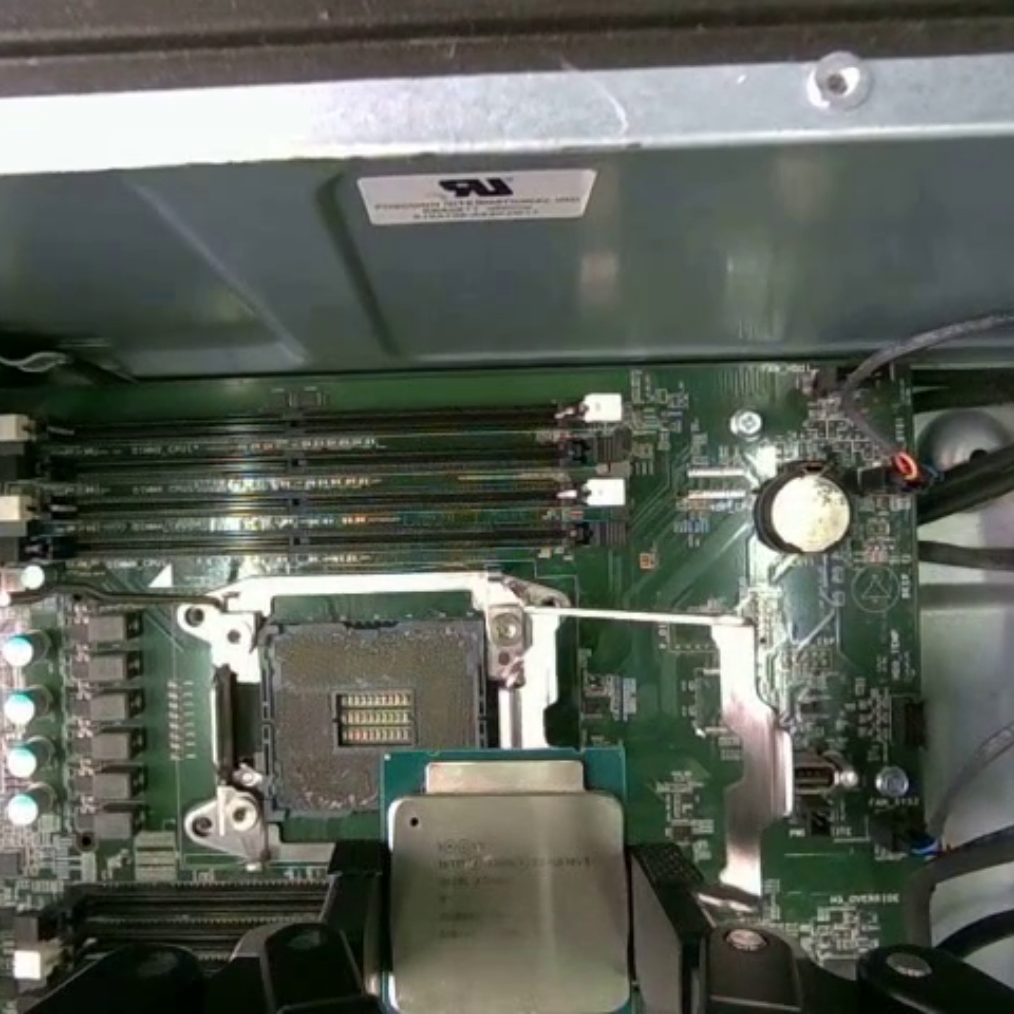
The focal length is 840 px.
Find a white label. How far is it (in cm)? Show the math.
Position in the image: (491, 195)
Endpoints: (365, 201), (590, 192)
Span in the image = √((590 − 365)² + (201 − 192)²) = 225 px
Physical span ≈ 3.0 cm
Distance from the camera = focal length × physical span / span in the image = 840 × 3.0 / 225 = 11.2 cm
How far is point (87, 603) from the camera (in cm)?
22.2
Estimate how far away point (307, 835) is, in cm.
22.0
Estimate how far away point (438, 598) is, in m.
0.219
